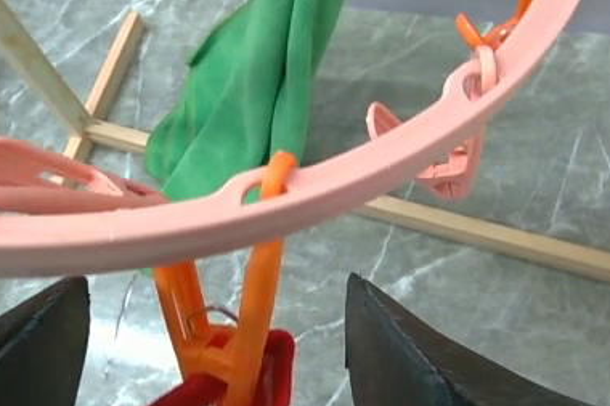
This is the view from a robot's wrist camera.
- Which direction and how far sideways to align the fingertips with the sock @ (x=243, y=111)? Report lengths in cm. A rough figure will do. Tell me briefly.
- 1 cm right or so.
